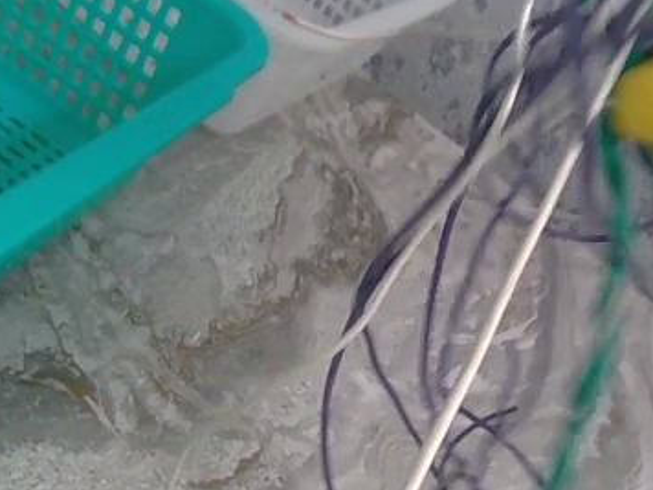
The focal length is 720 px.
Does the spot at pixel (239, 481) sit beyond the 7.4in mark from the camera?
Yes.
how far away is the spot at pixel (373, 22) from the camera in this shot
The photo places the spot at pixel (373, 22) at a depth of 16.5in.
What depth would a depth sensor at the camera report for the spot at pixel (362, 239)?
In this image, the depth of the spot at pixel (362, 239) is roughly 18.0in.
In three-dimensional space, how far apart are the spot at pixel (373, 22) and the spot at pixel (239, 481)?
The segment joining the spot at pixel (373, 22) and the spot at pixel (239, 481) has a length of 10.3in.
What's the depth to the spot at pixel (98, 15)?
The spot at pixel (98, 15) is at a depth of 14.6in.
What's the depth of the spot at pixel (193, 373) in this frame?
The photo places the spot at pixel (193, 373) at a depth of 13.1in.
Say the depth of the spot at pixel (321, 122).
The distance between the camera and the spot at pixel (321, 122) comes out to 20.7in.
